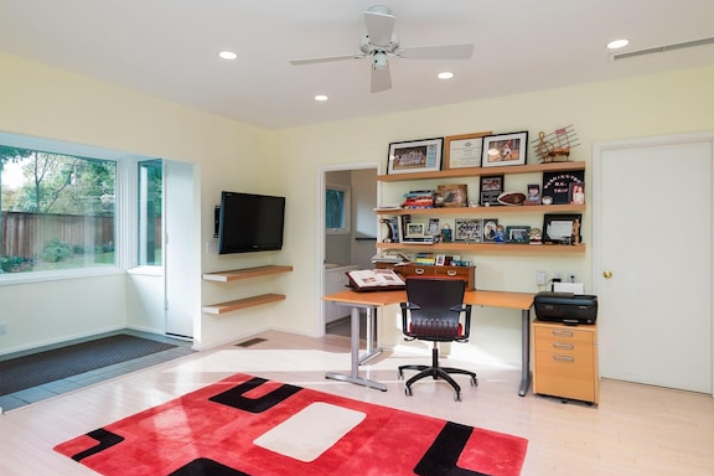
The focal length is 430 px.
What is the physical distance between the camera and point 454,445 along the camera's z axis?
269 cm

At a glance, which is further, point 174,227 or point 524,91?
point 174,227

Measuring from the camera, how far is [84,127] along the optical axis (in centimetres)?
359

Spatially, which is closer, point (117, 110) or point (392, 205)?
point (117, 110)

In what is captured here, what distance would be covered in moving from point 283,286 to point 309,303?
461 mm

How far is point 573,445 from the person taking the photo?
2.71 meters

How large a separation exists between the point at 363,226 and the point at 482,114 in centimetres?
305

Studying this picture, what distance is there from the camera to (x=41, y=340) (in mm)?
4738

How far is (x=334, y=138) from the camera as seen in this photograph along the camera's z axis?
203 inches

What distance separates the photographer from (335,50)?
3077 millimetres

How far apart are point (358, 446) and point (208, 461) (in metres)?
0.89

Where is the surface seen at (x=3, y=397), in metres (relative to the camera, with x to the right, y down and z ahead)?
(-2.80, 1.26, 3.33)

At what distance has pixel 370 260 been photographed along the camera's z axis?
6.76 metres

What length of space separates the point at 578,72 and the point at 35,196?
5662mm

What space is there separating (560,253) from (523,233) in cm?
36

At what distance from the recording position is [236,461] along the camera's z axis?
8.10 feet

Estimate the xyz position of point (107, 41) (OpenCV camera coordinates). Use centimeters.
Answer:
(-171, -134, 290)

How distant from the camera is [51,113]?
336 cm

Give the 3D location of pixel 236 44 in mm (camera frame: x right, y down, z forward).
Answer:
(-835, -1337, 2949)

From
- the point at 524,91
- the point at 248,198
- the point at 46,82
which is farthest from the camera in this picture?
the point at 248,198

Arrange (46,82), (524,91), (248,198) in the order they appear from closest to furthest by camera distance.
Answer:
1. (46,82)
2. (524,91)
3. (248,198)

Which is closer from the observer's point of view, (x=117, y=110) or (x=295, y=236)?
(x=117, y=110)

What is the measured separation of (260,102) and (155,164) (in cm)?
200
